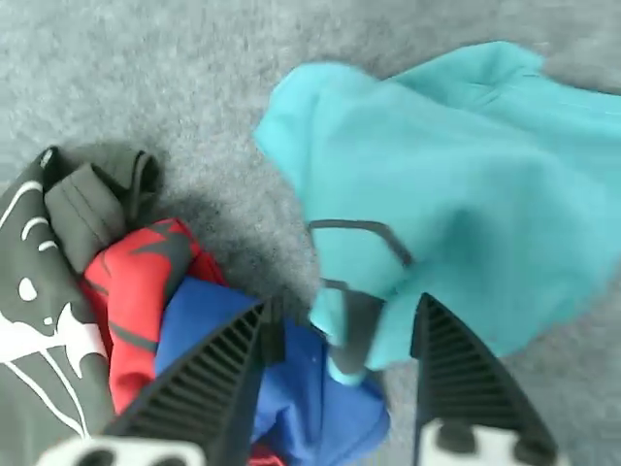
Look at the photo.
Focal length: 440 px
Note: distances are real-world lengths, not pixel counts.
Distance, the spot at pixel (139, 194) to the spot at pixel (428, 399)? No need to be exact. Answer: About 0.19 m apart.
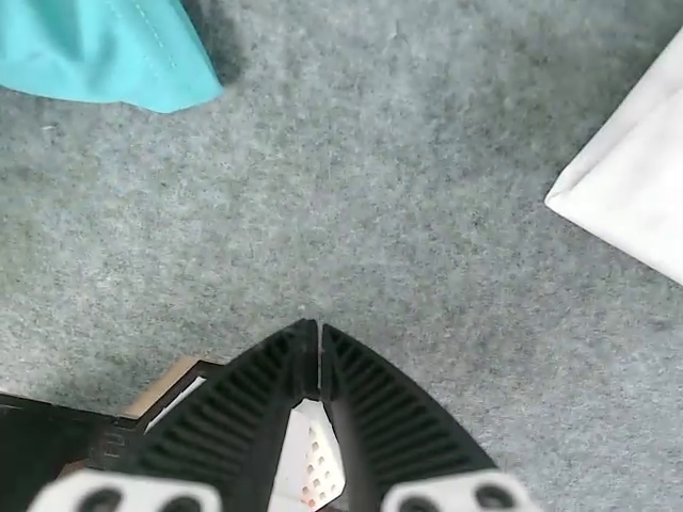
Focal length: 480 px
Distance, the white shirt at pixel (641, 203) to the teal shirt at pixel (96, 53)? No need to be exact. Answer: About 0.21 m apart.
